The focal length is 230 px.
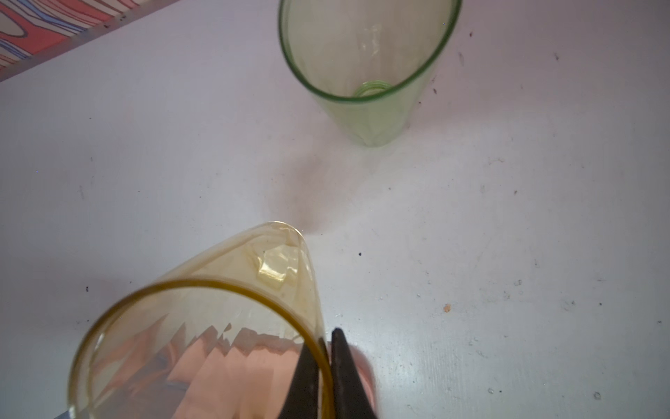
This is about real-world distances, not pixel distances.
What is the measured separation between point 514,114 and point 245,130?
27.3 centimetres

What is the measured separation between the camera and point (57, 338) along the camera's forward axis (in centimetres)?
37.3

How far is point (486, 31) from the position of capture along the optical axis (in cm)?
21.4

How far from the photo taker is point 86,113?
353mm

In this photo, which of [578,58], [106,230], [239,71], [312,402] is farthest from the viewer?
[106,230]

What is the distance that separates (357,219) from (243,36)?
245 millimetres

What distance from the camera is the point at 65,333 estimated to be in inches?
14.50

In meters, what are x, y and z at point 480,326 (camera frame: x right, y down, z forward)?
(0.147, 0.102, 0.216)

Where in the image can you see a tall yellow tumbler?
(236, 268)

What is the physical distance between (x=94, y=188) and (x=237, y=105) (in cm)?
26.2

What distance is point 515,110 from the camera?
8.19 inches

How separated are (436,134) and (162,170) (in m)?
0.335

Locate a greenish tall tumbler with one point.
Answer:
(377, 120)

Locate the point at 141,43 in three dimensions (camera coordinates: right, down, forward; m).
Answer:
(-0.247, -0.215, 0.323)

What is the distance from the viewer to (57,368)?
1.229 ft

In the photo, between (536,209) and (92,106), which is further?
(92,106)

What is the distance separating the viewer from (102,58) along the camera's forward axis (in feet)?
1.127

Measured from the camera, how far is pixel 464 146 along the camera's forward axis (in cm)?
21.9

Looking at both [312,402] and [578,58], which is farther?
[578,58]
